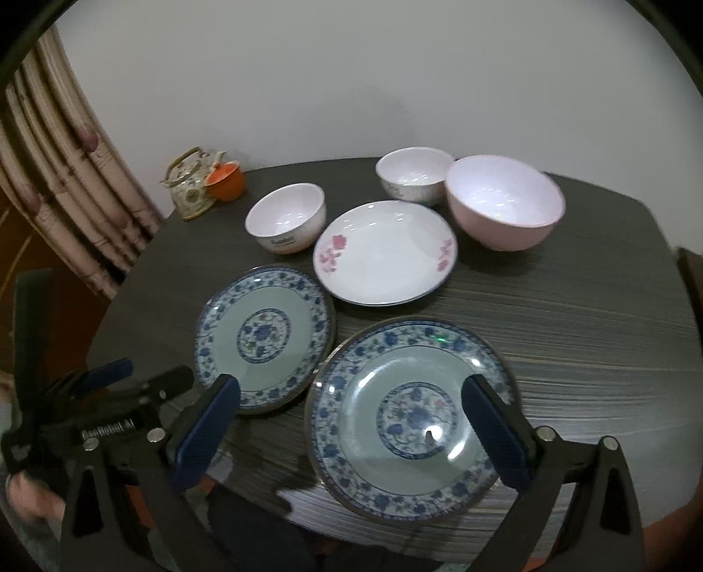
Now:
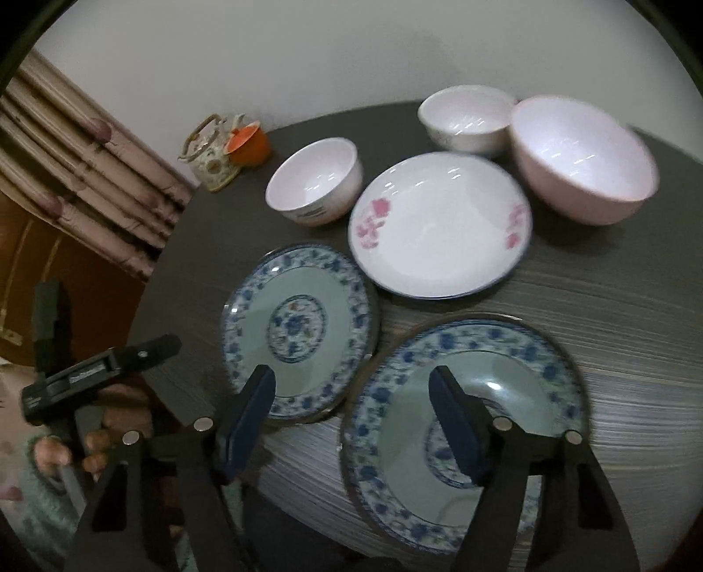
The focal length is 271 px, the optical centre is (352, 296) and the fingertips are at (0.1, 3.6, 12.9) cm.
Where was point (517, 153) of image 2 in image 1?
[451, 200]
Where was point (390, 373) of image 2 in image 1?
[345, 365]
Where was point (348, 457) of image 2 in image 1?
[312, 436]
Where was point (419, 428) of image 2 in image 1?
[371, 409]
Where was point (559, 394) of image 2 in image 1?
[486, 375]
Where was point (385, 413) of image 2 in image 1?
[342, 398]
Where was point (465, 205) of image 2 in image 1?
[406, 240]
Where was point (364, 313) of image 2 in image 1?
[323, 320]
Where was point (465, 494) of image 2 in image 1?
[418, 465]
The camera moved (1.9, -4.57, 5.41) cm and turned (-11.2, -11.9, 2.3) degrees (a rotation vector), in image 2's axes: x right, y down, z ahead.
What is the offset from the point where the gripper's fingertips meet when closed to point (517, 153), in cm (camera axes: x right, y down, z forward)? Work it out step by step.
Same point in image 1: (451, 200)
Lens distortion: too large to triangulate
Depth ≈ 17.6 cm
Right of the camera ≈ 14.1 cm
Down from the camera ≈ -12.2 cm
Offset = (right, down, depth) − fingertips = (14.1, -12.2, 17.6) − (0.1, 3.6, 12.9) = (14.0, -15.8, 4.7) cm
Would the fingertips close on that exact spot? no
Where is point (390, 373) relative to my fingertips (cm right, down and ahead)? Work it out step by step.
Same point in image 1: (345, 365)
Lens distortion: small
Corrected for the turn = (345, 365) rotated by (11.2, 11.9, -2.3) degrees = (403, 310)
Parallax in y = 310 − 373 = -63 px
Pixels from centre = 310 − 296 = 14 px
Depth = (focal length × move down − pixels from centre × move ahead) ÷ parallax = (271 × (-4.57) − 14 × 5.41) ÷ (-63) = (-1238.47 − 75.74) ÷ (-63) = -1314.21 ÷ (-63) = 20.9 cm
Right of the camera ≈ 3.0 cm
Down from the camera ≈ 6.2 cm
Offset = (right, down, depth) − fingertips = (3.0, 6.2, 20.9) − (0.1, 3.6, 12.9) = (2.9, 2.6, 8.0) cm
Would the fingertips close on that exact spot? no
